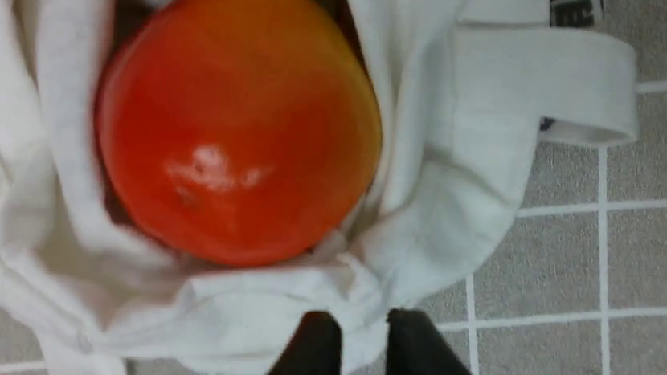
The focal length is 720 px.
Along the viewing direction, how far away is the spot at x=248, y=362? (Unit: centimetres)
19.8cm
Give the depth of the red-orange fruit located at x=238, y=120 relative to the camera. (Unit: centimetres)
16.5cm
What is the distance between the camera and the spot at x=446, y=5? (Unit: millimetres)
161mm
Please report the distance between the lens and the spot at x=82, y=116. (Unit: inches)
7.4in
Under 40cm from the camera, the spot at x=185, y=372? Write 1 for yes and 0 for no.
1
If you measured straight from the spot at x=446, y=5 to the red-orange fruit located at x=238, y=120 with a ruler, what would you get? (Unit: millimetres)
53mm
